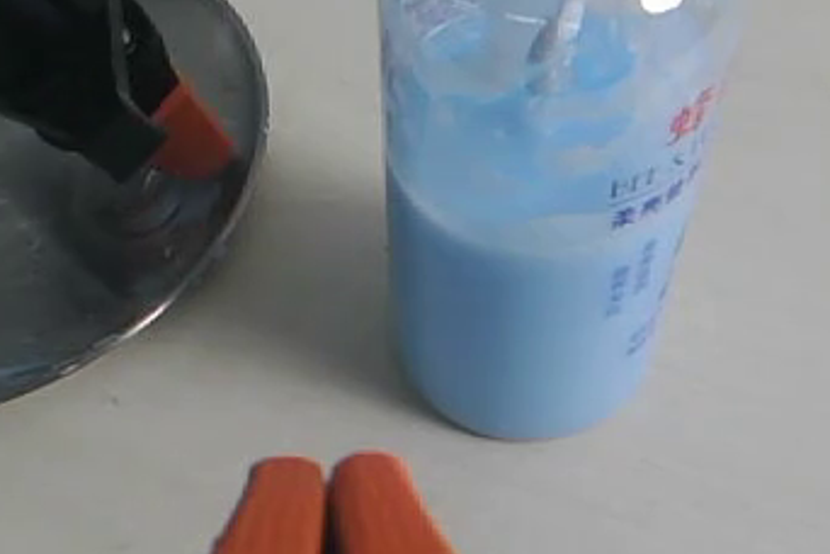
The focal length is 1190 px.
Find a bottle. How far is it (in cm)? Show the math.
Location: (559, 166)
Endpoints: (382, 59), (726, 59)
Apparent span = 726 - 382 = 344 px
Physical span ~ 8.0 cm
Distance from the camera = focal length * physical span / apparent span = 1190 * 8.0 / 344 = 27.7 cm
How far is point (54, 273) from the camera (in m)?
0.442
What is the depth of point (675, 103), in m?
0.273
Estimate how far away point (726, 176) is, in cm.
45.1
